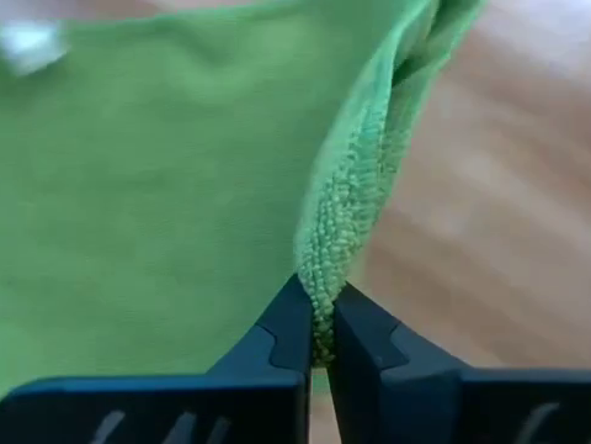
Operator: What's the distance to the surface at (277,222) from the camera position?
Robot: Roughly 20.2 cm from the viewpoint.
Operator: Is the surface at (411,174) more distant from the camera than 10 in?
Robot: Nope
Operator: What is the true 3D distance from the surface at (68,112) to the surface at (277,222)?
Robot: Somewhere around 12.6 cm.
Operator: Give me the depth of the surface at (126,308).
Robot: Maybe 19.5 cm.
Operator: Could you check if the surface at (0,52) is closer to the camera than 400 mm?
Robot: Yep
